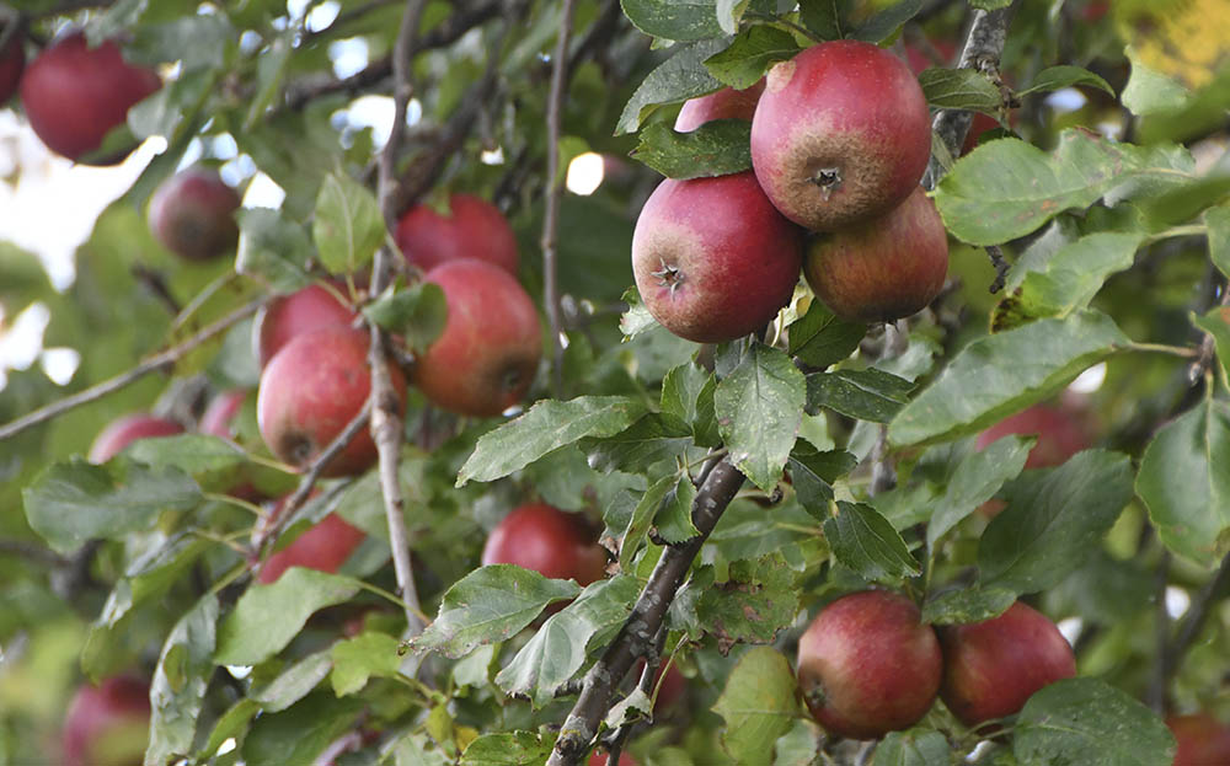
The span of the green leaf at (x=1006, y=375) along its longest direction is 8.5 cm.
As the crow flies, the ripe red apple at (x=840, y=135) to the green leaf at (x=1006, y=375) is 11.2 cm.
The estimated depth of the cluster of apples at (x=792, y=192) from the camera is 72.5 cm.
